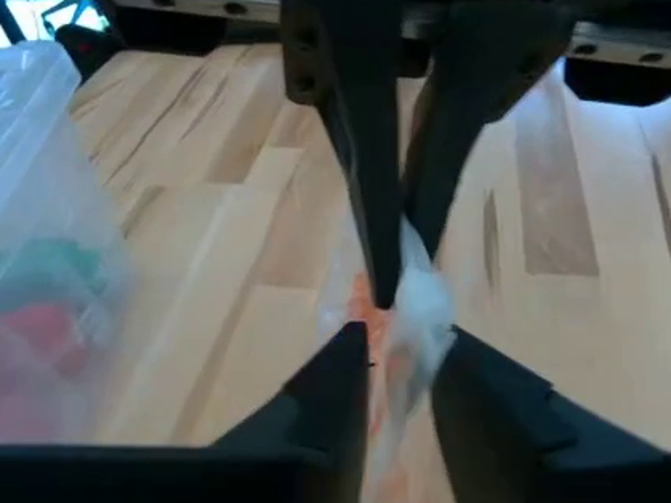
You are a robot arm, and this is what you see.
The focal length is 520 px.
Of the spot at (x=136, y=69) and the spot at (x=561, y=369), the more distant from the viewpoint is the spot at (x=136, y=69).
The estimated depth of the spot at (x=29, y=295) from the camera is 0.271 m.
Measured from the camera, the spot at (x=559, y=311) is 0.310 m away.
The distance between the lens and the spot at (x=655, y=346) is 0.286 m.
In camera coordinates, the spot at (x=176, y=406) has a depth of 0.296 m.
Measured in 3D, the distance from the spot at (x=176, y=406) to the spot at (x=136, y=69) is 0.495 m.
In camera coordinates, the spot at (x=447, y=351) has a depth of 0.090 m.
